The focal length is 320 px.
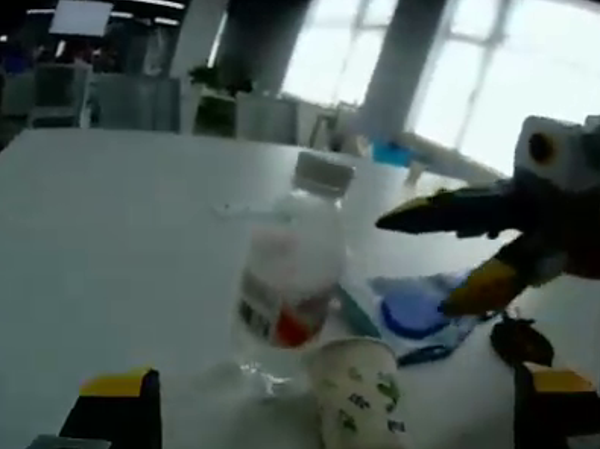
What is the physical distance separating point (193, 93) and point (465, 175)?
2.834 meters

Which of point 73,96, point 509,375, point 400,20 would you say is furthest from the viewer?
point 400,20

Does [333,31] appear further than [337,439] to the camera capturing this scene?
Yes

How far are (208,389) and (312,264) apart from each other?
0.433 ft

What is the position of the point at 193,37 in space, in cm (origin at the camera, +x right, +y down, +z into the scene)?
(-186.4, -317.4, 460.7)

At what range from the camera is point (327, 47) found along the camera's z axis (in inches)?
144.40

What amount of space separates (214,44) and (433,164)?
4.364 meters

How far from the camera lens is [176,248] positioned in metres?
0.380

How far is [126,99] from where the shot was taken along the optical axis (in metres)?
1.294

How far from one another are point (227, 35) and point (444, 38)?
13.643 feet

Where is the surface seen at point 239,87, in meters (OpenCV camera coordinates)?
(-0.706, -1.549, 3.375)

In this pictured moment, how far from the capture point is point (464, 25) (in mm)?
2291

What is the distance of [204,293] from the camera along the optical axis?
0.319 m

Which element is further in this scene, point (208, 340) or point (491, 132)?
point (491, 132)

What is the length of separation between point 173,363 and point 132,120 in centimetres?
144.3

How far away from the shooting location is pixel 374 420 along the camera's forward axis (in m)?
0.159

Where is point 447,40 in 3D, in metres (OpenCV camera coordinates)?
(1.345, -1.767, 2.455)

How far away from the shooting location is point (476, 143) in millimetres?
2366

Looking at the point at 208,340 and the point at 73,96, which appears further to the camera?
the point at 73,96

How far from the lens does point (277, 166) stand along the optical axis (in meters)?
0.874

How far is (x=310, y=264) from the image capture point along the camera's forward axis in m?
0.178

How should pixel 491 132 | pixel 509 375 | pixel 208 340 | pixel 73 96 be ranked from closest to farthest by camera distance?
pixel 208 340, pixel 509 375, pixel 73 96, pixel 491 132

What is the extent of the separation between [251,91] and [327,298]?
3.500 m
